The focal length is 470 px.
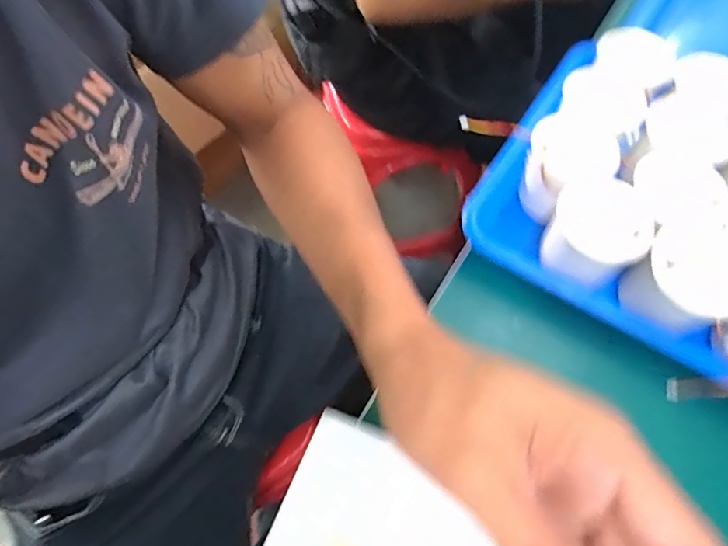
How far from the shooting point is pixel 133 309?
33.0cm

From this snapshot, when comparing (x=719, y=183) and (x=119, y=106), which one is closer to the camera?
(x=119, y=106)

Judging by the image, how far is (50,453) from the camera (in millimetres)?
372

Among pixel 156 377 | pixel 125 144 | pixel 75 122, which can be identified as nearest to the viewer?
pixel 75 122

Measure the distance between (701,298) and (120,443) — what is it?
43.1cm

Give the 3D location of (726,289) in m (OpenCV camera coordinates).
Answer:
(0.209, 0.009, 0.271)

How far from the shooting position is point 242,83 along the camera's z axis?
0.297 metres

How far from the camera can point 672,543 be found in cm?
14.6

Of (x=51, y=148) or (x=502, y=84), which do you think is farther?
(x=502, y=84)

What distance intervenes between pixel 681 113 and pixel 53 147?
1.298 ft

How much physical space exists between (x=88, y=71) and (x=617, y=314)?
1.038 feet

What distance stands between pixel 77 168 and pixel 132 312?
0.124 m

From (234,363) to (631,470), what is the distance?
349 mm

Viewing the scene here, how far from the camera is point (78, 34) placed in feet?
0.658

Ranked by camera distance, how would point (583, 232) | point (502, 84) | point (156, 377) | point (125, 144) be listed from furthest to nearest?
point (502, 84)
point (156, 377)
point (583, 232)
point (125, 144)

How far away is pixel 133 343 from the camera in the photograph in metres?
0.357

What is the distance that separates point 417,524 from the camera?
0.242 metres

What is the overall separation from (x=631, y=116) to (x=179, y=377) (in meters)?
0.399

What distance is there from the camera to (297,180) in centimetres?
31.2

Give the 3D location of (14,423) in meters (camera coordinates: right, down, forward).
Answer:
(-0.231, 0.099, 0.318)

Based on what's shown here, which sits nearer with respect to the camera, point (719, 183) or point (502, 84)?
point (719, 183)

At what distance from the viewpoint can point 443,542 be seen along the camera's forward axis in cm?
23.7

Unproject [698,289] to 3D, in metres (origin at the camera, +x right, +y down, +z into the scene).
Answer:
(0.191, 0.009, 0.268)
